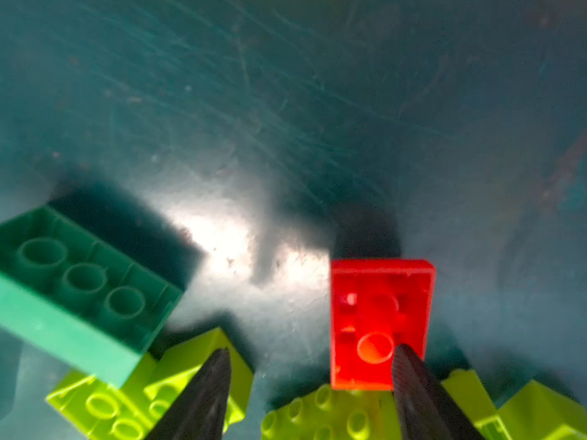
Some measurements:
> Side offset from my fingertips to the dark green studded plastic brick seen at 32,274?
Taken left-right from the claw, the dark green studded plastic brick seen at 32,274 is located 85 mm left.
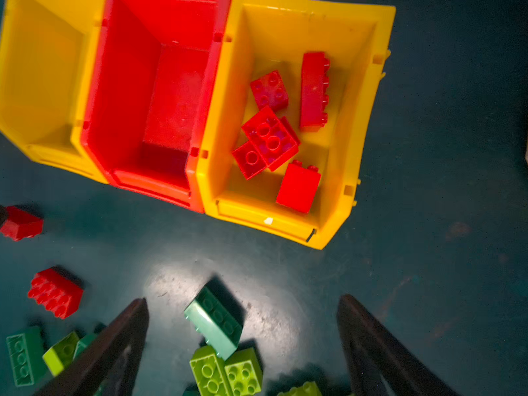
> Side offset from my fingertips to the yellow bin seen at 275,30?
Taken left-right from the claw, the yellow bin seen at 275,30 is located 30 mm right.
